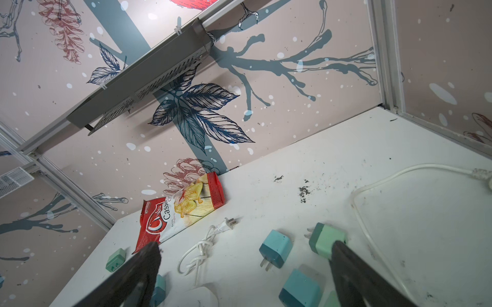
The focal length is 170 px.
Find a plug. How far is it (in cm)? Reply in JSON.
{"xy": [323, 236], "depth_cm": 27.3}
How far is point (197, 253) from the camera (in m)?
0.405
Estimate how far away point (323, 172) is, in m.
0.413
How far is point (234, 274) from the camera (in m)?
0.322
